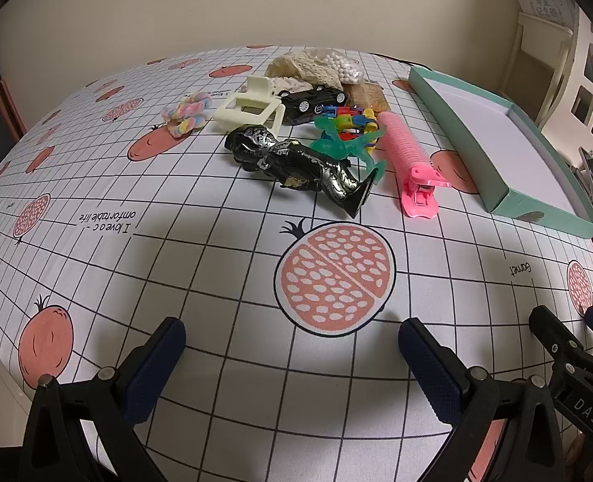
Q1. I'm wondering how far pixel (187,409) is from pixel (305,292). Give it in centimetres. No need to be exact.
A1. About 8cm.

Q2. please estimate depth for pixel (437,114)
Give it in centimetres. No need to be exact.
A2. About 24cm.

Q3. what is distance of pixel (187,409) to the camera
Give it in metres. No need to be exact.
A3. About 0.09m.

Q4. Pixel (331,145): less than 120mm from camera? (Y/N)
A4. N.

